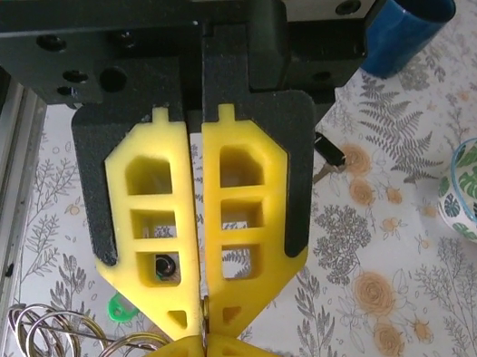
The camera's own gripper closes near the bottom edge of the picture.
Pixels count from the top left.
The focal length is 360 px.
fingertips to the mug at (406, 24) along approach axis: 356 millimetres
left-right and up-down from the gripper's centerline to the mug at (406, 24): right by 223 millimetres; up by 100 millimetres
